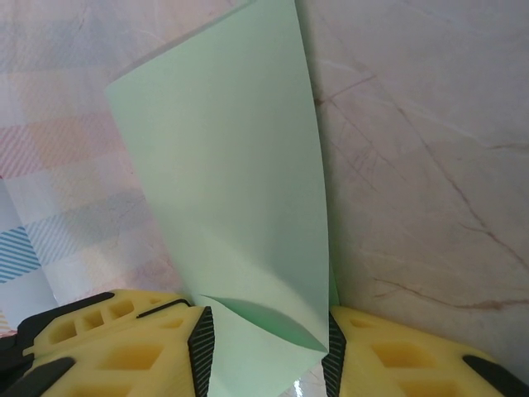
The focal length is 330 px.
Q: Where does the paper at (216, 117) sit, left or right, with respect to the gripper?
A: left
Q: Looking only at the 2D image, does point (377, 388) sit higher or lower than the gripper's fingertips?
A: lower
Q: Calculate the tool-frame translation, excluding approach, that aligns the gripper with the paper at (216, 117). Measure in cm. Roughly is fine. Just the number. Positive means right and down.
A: (-2, -5)
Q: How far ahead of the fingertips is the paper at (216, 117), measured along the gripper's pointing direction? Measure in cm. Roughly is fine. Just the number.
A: 3
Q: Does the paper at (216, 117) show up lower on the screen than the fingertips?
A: no
